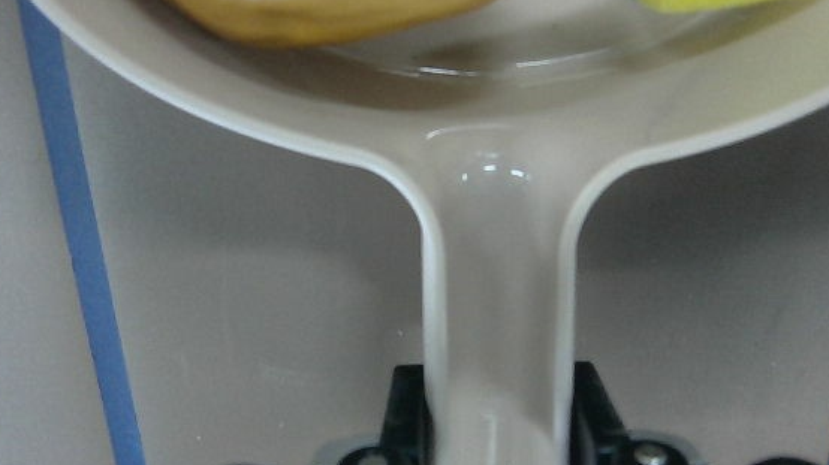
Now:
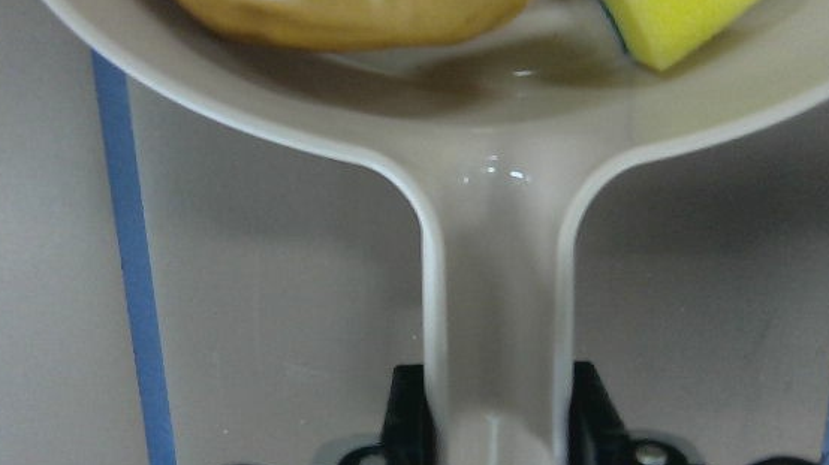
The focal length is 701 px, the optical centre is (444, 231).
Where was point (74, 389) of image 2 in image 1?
[29, 399]
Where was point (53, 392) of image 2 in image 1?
[6, 403]
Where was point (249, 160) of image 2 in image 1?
[209, 146]
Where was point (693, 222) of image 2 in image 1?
[702, 202]
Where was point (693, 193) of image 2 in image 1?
[703, 171]
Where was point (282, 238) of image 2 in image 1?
[250, 231]
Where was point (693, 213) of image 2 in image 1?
[702, 192]
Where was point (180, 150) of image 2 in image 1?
[131, 136]
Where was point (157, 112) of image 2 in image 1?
[102, 94]
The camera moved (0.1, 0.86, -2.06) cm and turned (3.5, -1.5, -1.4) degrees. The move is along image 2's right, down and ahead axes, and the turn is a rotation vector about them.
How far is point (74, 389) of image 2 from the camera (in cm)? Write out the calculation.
In image 1: (29, 399)
Lens distortion: small
Without the rotation = (29, 399) rotated by (-3.5, 1.5, 1.4) degrees = (43, 432)
Shift in y = 432 - 389 = 43 px
Pixels from centre = 432 - 231 = 201 px
Depth = (focal length * move down - pixels from centre * move ahead) / shift = (701 * 0.86 - 201 * (-2.06)) / 43 = (602.86 - (-414.06)) / 43 = 1016.92 / 43 = 23.6 cm
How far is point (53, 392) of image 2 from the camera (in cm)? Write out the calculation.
In image 1: (6, 403)
Lens distortion: small
Without the rotation = (6, 403) rotated by (-3.5, 1.5, 1.4) degrees = (20, 435)
Shift in y = 435 - 392 = 43 px
Pixels from centre = 435 - 231 = 204 px
Depth = (focal length * move down - pixels from centre * move ahead) / shift = (701 * 0.86 - 204 * (-2.06)) / 43 = (602.86 - (-420.24)) / 43 = 1023.1 / 43 = 23.8 cm
